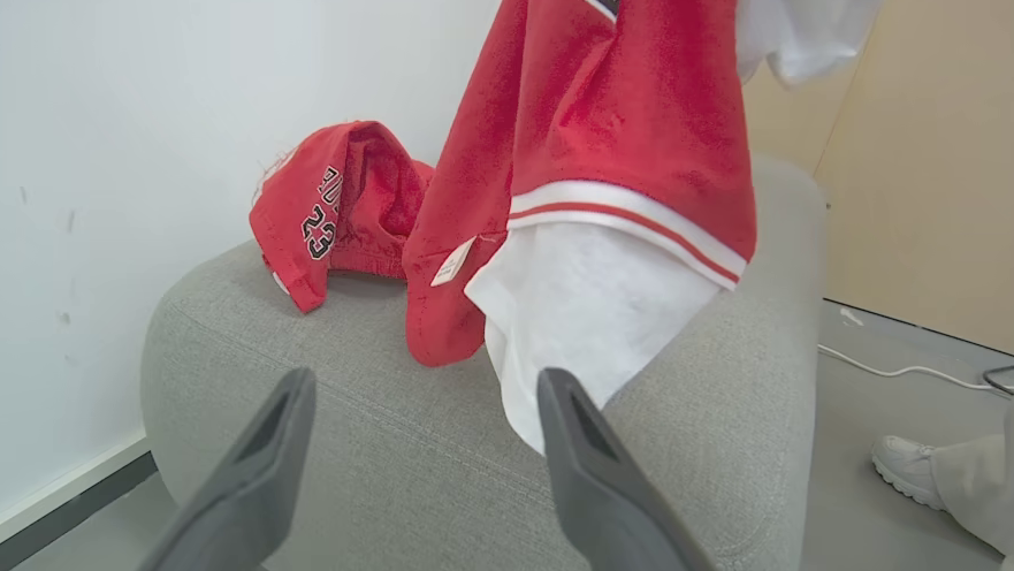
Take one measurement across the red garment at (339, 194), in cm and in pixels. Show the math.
True span ≈ 11.9 cm
Edge pixels: (317, 131), (368, 273)
Span in the image = √((368 - 317)² + (273 - 131)²) = 151 px
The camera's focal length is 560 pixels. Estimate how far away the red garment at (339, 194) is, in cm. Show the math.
Depth = focal length · true span / span in the image = 560 · 11.9 / 151 = 44.1 cm
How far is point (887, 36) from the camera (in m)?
1.171
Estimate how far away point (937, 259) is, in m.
1.328
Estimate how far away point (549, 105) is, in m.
0.253
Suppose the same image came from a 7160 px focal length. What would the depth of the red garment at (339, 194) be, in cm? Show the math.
Depth = focal length · true span / span in the image = 7160 · 11.9 / 151 = 564.3 cm
